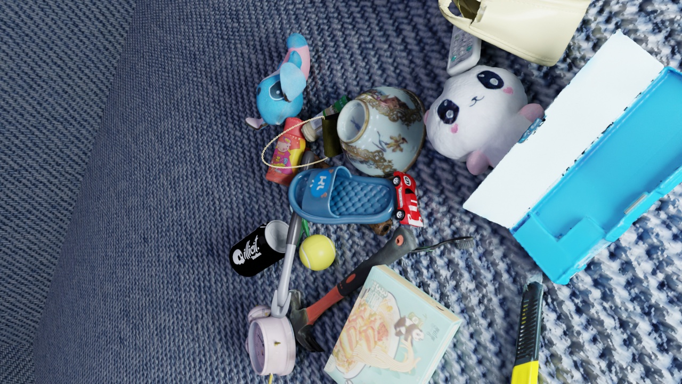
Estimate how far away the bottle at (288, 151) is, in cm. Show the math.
Edges: (300, 118), (278, 183)
Real size ≈ 13.6 cm
Size in pixels = √((300 - 278)² + (183 - 118)²) = 69 px
Focal length ≈ 490 px
Distance = focal length × real size / size in pixels = 490 × 13.6 / 69 = 96.6 cm
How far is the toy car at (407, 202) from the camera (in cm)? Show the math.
Edges: (400, 171), (410, 225)
Real size ≈ 8.5 cm
Size in pixels = √((410 - 400)² + (225 - 171)²) = 55 px
Distance = focal length × real size / size in pixels = 490 × 8.5 / 55 = 75.7 cm
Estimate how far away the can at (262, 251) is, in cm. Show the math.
Edges: (230, 264), (288, 228)
Real size ≈ 14.3 cm
Size in pixels = √((288 - 230)² + (264 - 228)²) = 68 px
Distance = focal length × real size / size in pixels = 490 × 14.3 / 68 = 103.0 cm
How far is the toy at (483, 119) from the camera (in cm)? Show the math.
Edges: (516, 76), (441, 154)
Real size ≈ 13.8 cm
Size in pixels = √((516 - 441)² + (154 - 76)²) = 108 px
Distance = focal length × real size / size in pixels = 490 × 13.8 / 108 = 62.6 cm
